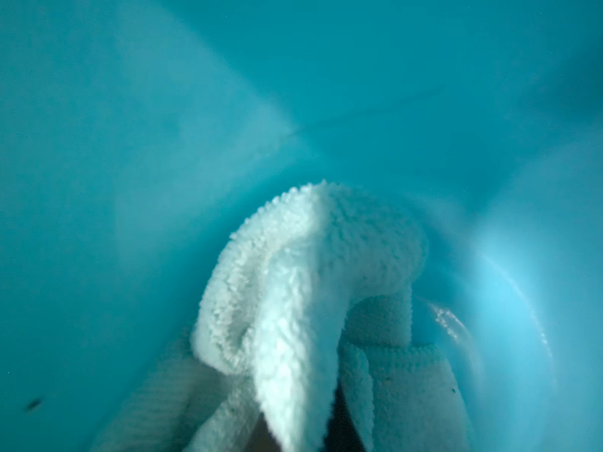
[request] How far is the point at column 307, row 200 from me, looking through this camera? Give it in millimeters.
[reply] Somewhere near 72 mm.
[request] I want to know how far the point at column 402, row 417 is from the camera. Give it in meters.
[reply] Roughly 0.09 m from the viewpoint.
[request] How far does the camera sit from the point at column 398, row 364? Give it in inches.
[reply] I'd estimate 4 in.
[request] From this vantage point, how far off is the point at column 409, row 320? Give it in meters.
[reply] Estimated at 0.10 m.
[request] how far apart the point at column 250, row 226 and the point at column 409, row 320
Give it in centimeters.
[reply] I'd say 7 cm.
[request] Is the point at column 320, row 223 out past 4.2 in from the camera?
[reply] no
